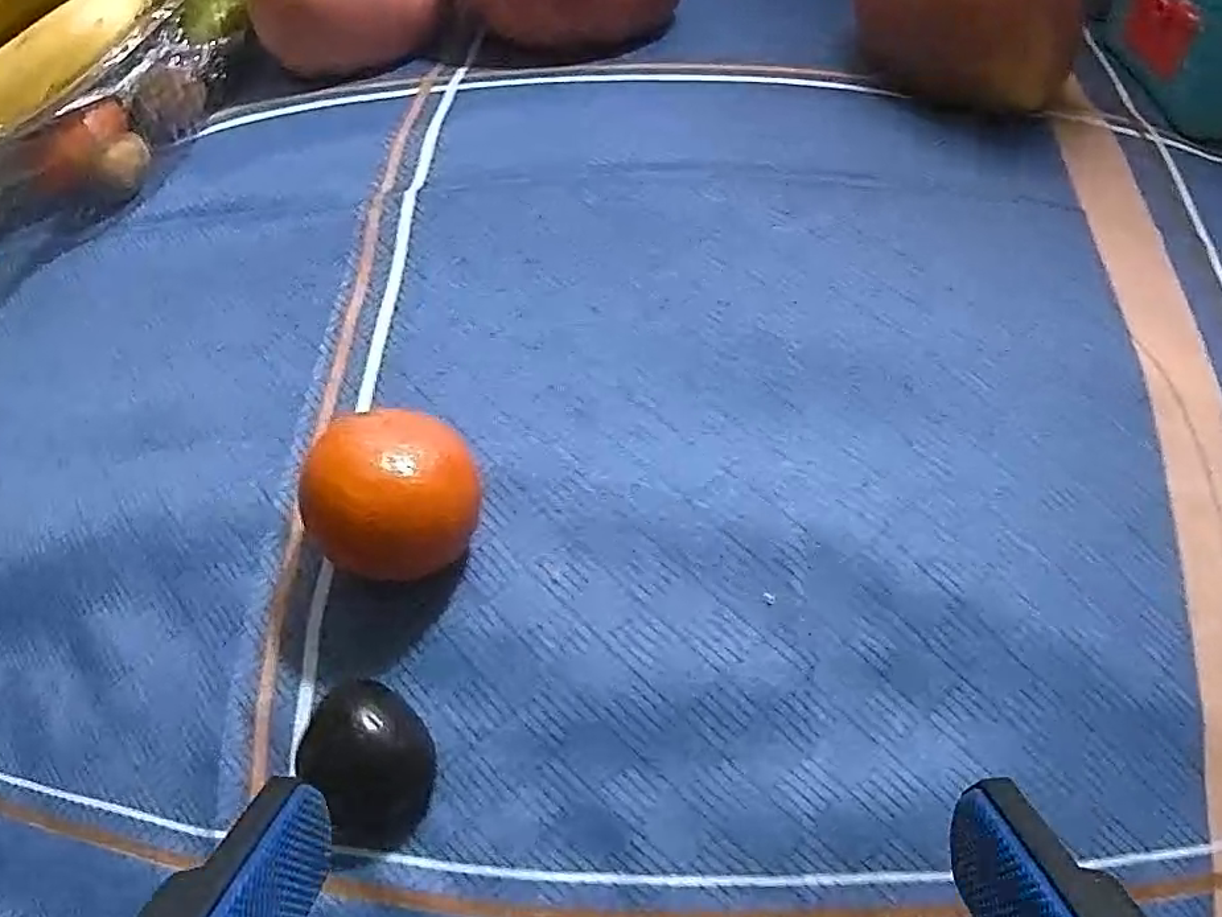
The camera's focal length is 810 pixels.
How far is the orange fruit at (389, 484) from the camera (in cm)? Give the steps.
Real size ≈ 3.3 cm
Edges: (389, 408), (389, 580)
Size in pixels = 580 − 408 = 172 px
Depth = focal length × real size / size in pixels = 810 × 3.3 / 172 = 15.5 cm
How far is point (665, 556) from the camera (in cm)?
16.5
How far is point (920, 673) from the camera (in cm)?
15.2
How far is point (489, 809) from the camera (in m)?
0.150
